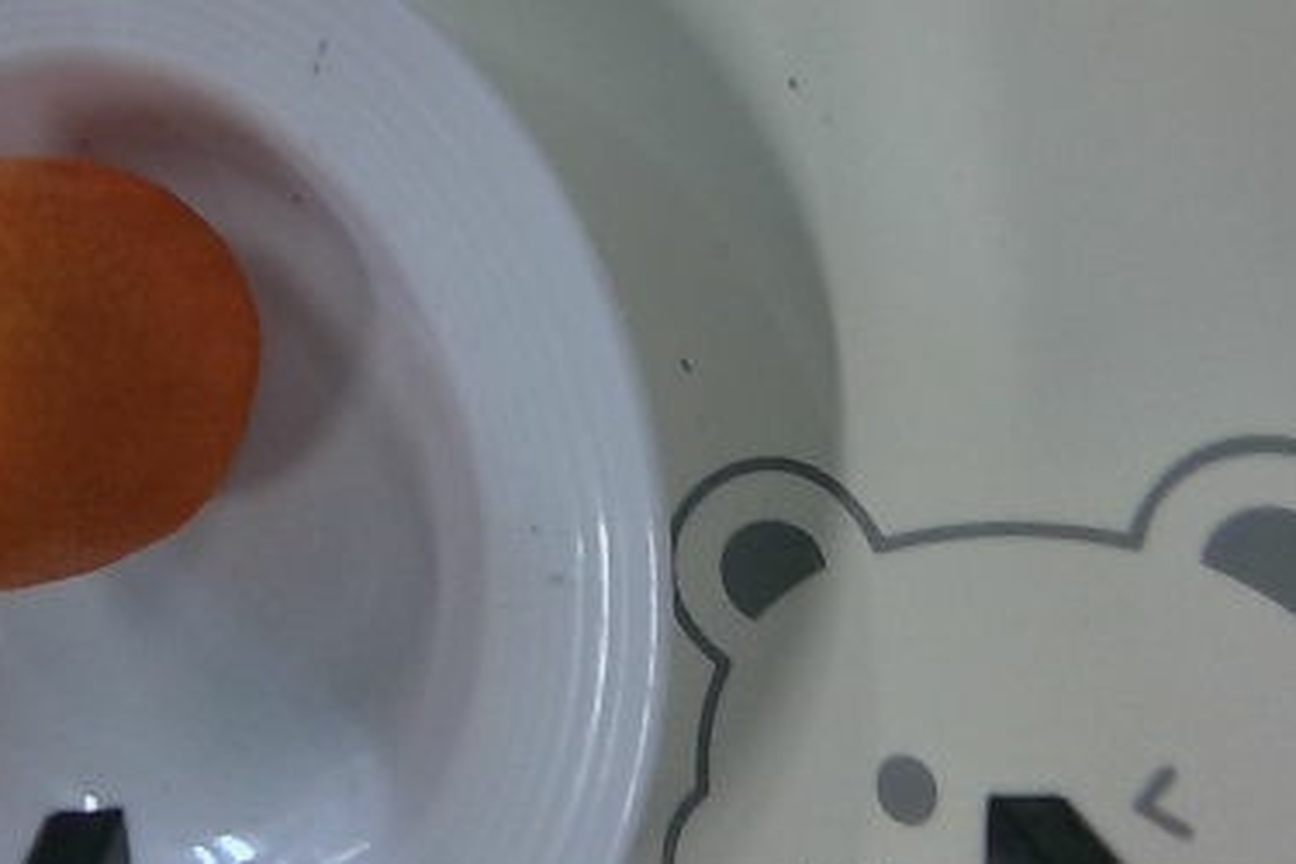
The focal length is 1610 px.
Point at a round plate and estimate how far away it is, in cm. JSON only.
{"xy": [361, 706], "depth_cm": 28.8}
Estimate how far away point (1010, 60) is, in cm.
22.9
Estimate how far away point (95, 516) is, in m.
0.26
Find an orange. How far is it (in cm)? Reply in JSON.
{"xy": [15, 343], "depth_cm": 24.1}
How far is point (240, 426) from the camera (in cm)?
27.9
